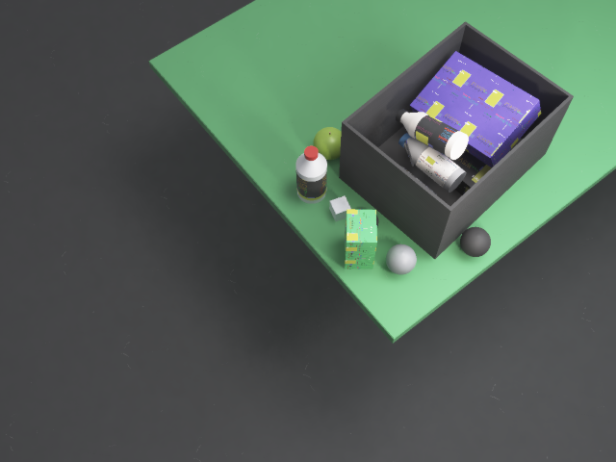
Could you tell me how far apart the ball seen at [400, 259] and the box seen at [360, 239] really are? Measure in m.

0.1 m

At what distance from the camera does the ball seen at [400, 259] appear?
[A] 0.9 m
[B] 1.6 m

B

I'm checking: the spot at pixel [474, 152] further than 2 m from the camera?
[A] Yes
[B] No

B

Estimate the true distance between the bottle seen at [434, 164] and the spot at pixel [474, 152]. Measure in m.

0.1 m

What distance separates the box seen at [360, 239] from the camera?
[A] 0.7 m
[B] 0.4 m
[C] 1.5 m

C

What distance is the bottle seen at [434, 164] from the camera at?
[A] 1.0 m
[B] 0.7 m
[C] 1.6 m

C

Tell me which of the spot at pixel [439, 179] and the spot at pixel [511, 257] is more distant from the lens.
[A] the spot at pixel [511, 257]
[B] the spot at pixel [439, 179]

A

